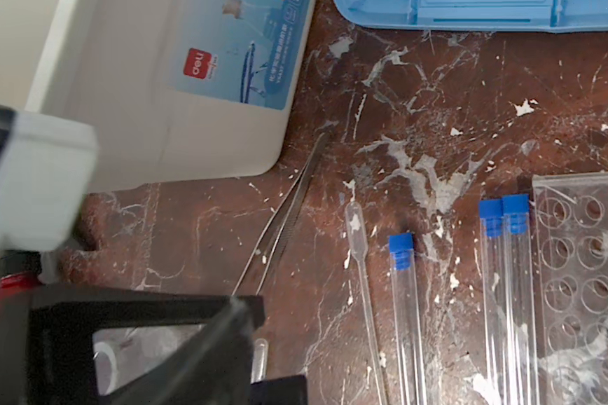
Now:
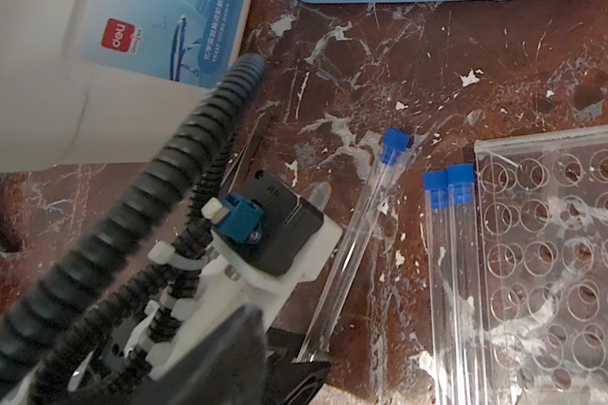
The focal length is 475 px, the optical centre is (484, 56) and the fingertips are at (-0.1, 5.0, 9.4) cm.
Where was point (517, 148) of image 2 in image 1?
[574, 185]
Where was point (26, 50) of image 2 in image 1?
[121, 81]
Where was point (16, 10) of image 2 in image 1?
[114, 46]
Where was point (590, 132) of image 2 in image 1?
out of view
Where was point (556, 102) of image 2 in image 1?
out of view
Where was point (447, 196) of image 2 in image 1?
[502, 225]
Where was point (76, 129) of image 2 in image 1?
[161, 150]
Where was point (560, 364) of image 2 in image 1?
out of view
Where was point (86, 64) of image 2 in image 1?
[170, 91]
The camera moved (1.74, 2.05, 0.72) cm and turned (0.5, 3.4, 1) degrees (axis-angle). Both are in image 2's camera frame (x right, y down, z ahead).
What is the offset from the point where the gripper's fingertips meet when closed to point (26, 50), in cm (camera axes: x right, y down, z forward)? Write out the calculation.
Match in image 1: (121, 81)
Lens distortion: small
Corrected for the turn = (121, 81) rotated by (-0.5, -3.4, -1) degrees = (75, 93)
Shift in x = 75 − 26 = 49 px
Pixels from centre = 75 − 484 = -409 px
Depth = (focal length × move right − pixels from centre × move ahead) ÷ shift = (475 × 1.74 − (-409) × 0.72) ÷ 49 = (826.5 − (-294.48)) ÷ 49 = 1120.98 ÷ 49 = 22.9 cm
Right of the camera = (x − centre x) × depth ÷ focal length = (26 − 484) × 22.9 ÷ 475 = -22.1 cm
Down from the camera = (y − centre y) × depth ÷ focal length = (50 − 56) × 22.9 ÷ 475 = -0.3 cm
From the fingertips = (right, down, depth) − fingertips = (-22.1, -0.3, 22.9) − (-0.1, 5.0, 9.4) = (-22.0, -5.3, 13.5) cm
Between the fingers? no
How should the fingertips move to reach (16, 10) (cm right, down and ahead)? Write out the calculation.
Match in image 1: (114, 46)
Lens distortion: small
Corrected for the turn = (114, 46) rotated by (-0.5, -3.4, -1) degrees = (66, 57)
Shift in x = 66 − 16 = 50 px
Pixels from centre = 66 − 484 = -418 px
Depth = (focal length × move right − pixels from centre × move ahead) ÷ shift = (475 × 1.74 − (-418) × 0.72) ÷ 50 = (826.5 − (-300.96)) ÷ 50 = 1127.46 ÷ 50 = 22.5 cm
Right of the camera = (x − centre x) × depth ÷ focal length = (16 − 484) × 22.5 ÷ 475 = -22.2 cm
Down from the camera = (y − centre y) × depth ÷ focal length = (10 − 56) × 22.5 ÷ 475 = -2.2 cm
From the fingertips = (right, down, depth) − fingertips = (-22.2, -2.2, 22.5) − (-0.1, 5.0, 9.4) = (-22.1, -7.2, 13.1) cm
Between the fingers? no
